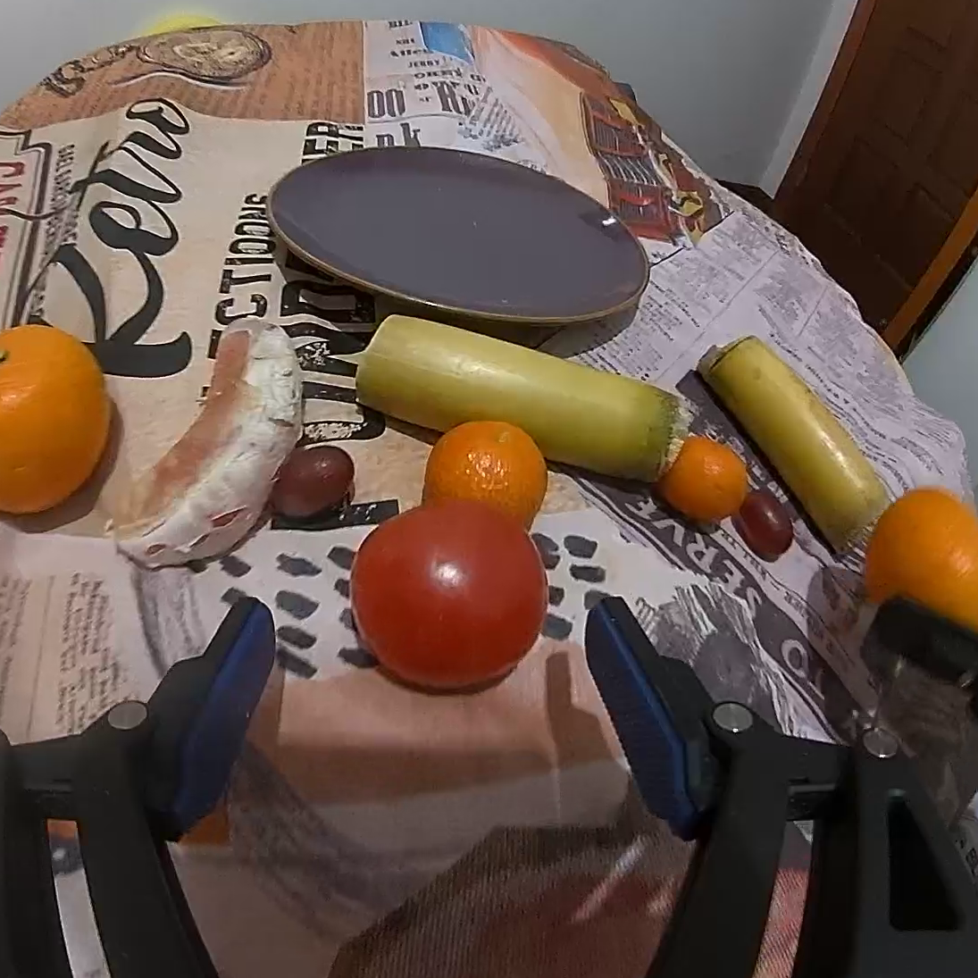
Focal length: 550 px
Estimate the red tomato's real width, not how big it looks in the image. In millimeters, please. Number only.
46
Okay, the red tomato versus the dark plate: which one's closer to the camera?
red tomato
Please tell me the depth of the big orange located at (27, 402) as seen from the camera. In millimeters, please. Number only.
133
